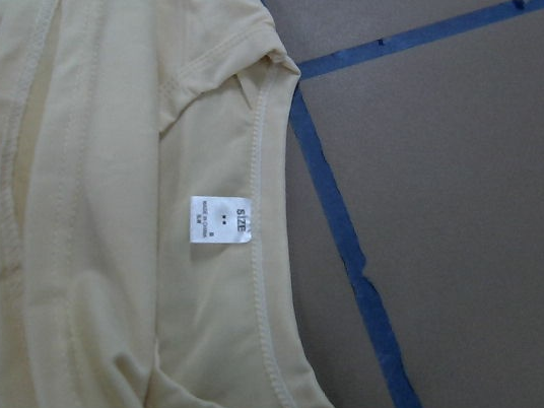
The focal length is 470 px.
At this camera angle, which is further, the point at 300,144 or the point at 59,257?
the point at 300,144

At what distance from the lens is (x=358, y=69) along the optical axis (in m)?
0.226

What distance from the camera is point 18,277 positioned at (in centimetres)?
18.8

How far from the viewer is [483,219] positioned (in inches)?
7.81

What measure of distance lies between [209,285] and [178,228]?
1.09 inches

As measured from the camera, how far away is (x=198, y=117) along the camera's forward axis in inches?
8.31

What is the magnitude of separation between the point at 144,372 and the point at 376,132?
0.459ft

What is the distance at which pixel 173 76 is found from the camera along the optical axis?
0.718 feet

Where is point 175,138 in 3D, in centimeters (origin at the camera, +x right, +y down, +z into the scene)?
(-4.3, -2.9, 21.1)

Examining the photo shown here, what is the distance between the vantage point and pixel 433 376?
0.587 feet

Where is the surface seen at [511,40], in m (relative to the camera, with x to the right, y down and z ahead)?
(0.118, -0.081, 0.228)

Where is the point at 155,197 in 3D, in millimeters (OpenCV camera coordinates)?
(-50, -3, 202)

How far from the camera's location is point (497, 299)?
0.187 meters

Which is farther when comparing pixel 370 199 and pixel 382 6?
pixel 382 6

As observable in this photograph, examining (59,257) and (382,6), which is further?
(382,6)

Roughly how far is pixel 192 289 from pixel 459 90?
152mm

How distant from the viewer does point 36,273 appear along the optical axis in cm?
18.7

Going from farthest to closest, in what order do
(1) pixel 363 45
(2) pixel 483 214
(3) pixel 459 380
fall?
(1) pixel 363 45, (2) pixel 483 214, (3) pixel 459 380

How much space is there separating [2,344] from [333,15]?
0.208m

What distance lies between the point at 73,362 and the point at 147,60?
0.134 meters

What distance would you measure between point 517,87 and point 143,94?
174 mm

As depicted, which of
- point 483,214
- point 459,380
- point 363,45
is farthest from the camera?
point 363,45

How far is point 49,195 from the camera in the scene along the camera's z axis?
7.75 inches
